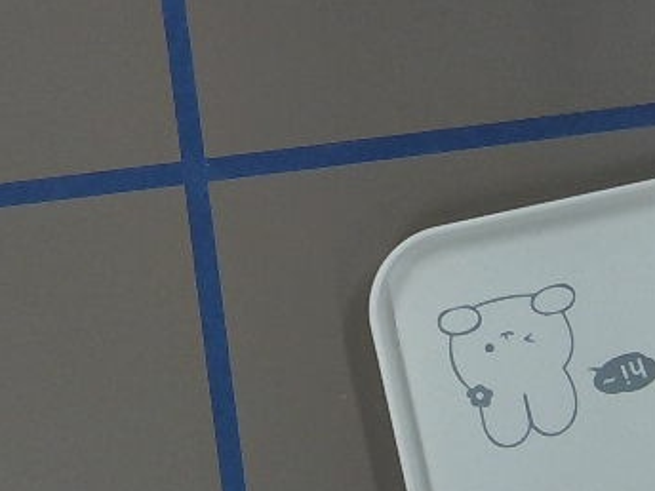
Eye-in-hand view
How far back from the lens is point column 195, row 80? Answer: Close to 37.1 centimetres.
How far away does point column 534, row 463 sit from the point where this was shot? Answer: Roughly 37.6 centimetres from the viewpoint.
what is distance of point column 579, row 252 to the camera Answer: 37.9 centimetres or so.
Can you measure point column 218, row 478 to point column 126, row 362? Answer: My estimate is 6.2 centimetres.
